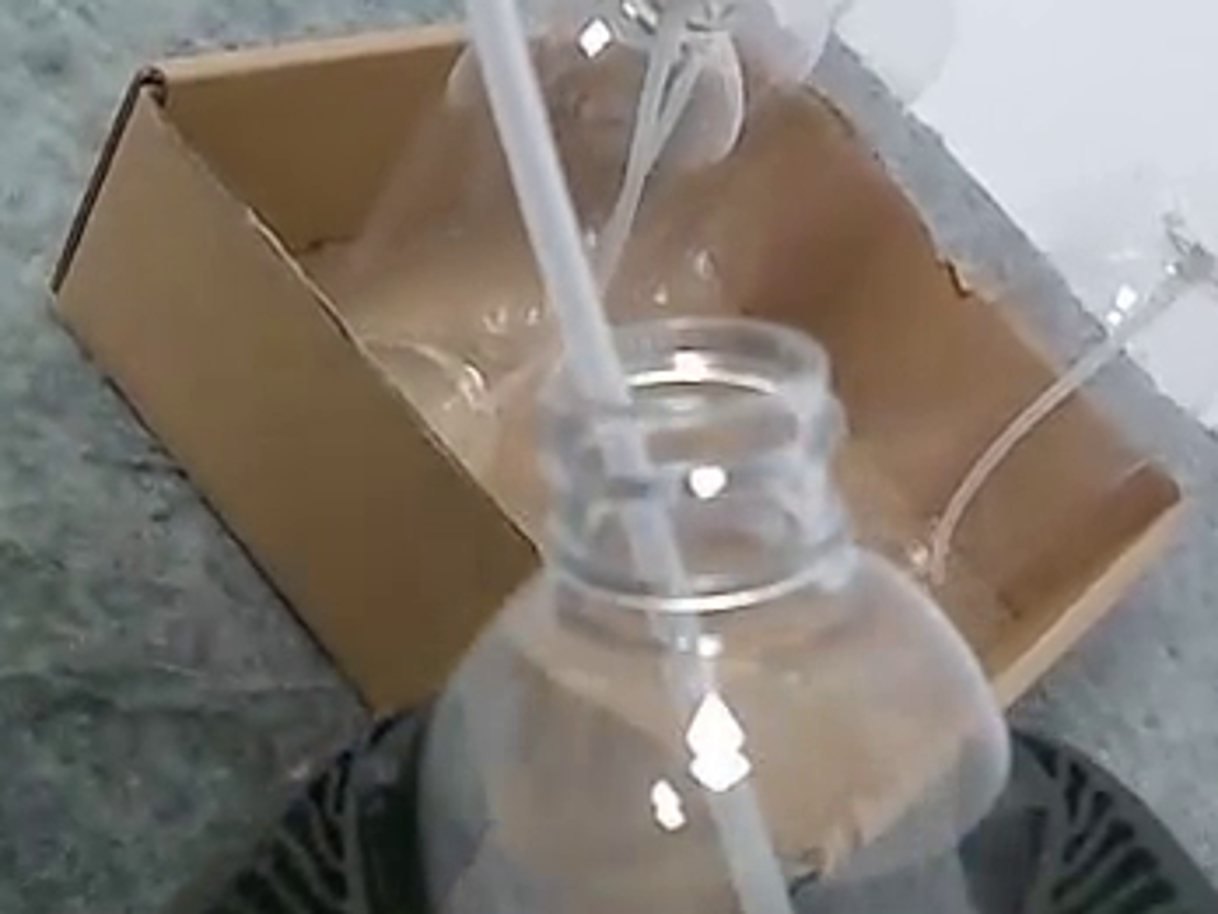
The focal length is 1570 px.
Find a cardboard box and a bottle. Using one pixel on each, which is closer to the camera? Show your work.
Cardboard box: pixel (939, 383), depth: about 34.5 cm
Bottle: pixel (792, 681), depth: about 11.4 cm
Depths: 11.4 < 34.5
Closer to the camera: bottle
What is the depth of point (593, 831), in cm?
11.2
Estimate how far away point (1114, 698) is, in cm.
35.7
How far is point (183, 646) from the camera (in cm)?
23.7
